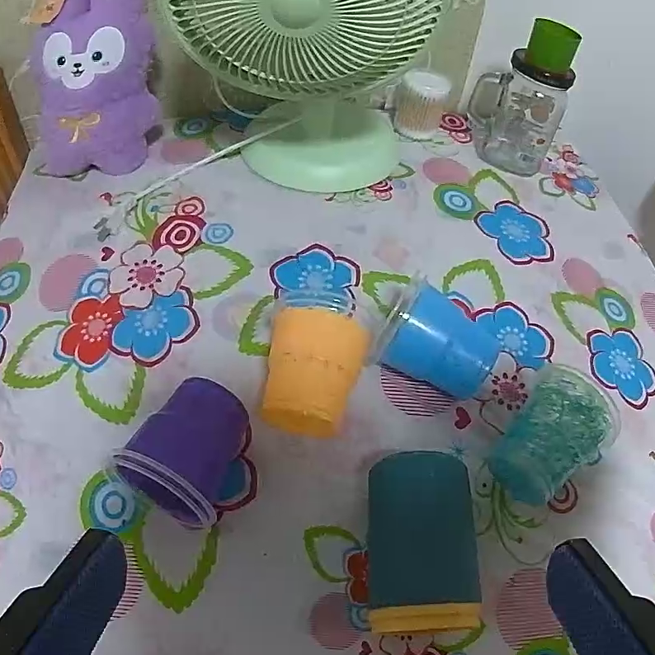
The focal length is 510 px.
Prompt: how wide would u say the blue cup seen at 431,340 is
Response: 8.0 cm.

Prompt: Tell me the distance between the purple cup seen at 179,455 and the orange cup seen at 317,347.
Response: 10.9 cm.

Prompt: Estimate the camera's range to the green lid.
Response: 38.7 cm.

